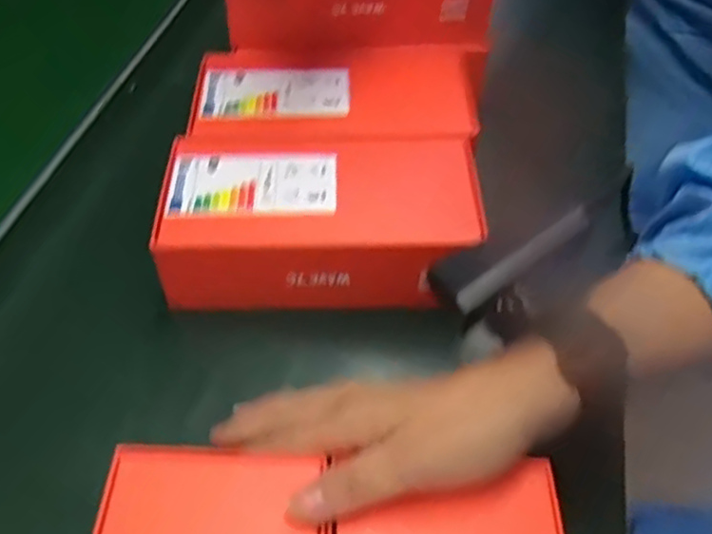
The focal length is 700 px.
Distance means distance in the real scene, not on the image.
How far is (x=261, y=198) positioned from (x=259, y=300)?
59 mm

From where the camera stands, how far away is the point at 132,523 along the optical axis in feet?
0.875

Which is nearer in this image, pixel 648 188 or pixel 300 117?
pixel 300 117

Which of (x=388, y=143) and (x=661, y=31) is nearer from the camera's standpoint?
(x=388, y=143)

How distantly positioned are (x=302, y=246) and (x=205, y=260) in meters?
0.054

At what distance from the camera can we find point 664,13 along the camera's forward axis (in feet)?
2.445

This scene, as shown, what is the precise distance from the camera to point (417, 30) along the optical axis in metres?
0.494

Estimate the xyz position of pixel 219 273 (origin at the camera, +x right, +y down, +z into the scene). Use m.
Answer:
(-0.077, 0.003, 0.385)

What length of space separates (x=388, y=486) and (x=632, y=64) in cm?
64.5

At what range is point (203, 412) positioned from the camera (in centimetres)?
36.3

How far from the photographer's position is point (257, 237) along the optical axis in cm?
37.4

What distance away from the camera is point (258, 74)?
46.8cm

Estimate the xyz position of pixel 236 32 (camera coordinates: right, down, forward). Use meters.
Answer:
(-0.084, -0.164, 0.489)

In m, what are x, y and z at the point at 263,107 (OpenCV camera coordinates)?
(-0.060, -0.102, 0.448)

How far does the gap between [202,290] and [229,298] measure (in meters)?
0.016

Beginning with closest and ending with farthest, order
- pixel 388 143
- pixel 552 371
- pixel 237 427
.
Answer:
pixel 552 371 → pixel 237 427 → pixel 388 143

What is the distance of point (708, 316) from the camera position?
291 millimetres

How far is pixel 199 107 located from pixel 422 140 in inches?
5.69

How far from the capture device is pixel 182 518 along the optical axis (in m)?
0.269

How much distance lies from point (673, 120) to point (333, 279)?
52.6cm

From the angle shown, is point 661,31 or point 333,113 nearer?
point 333,113

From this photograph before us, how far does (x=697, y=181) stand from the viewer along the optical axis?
30.5 cm

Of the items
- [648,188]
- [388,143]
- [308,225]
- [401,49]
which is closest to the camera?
[308,225]
